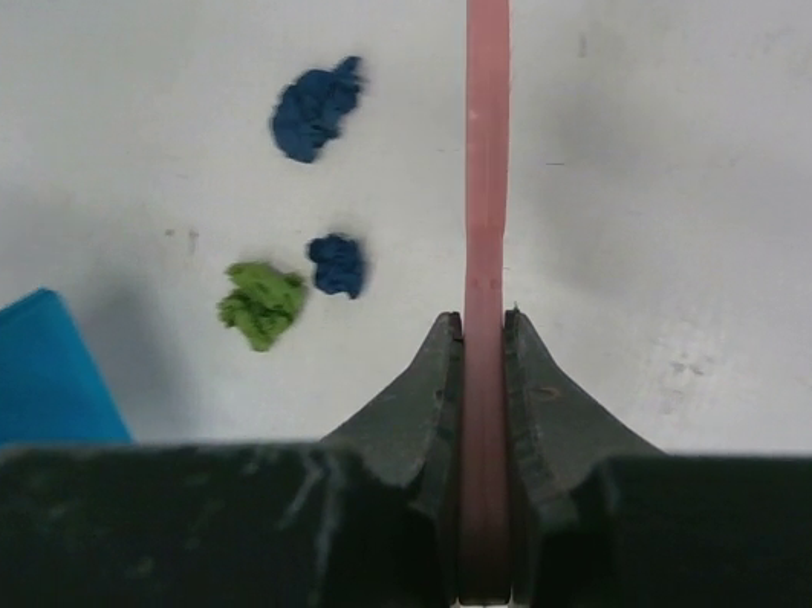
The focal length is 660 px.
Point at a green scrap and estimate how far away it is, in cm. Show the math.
Pixel: (259, 309)
Endpoints: (246, 337), (272, 267)
Size in the image = √((272 - 246)² + (337 - 267)²) = 75 px
Physical size ≈ 4.4 cm
Distance = focal length · physical size / size in the image = 660 · 4.4 / 75 = 38.7 cm
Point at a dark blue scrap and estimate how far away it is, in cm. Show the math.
Pixel: (317, 100)
Endpoints: (277, 146), (359, 65)
Size in the image = √((359 - 277)² + (146 - 65)²) = 115 px
Physical size ≈ 6.8 cm
Distance = focal length · physical size / size in the image = 660 · 6.8 / 115 = 39.0 cm
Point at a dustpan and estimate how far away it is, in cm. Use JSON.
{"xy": [2, 387], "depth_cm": 33.1}
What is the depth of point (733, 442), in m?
0.360
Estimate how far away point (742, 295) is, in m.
0.361
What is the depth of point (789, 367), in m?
0.357
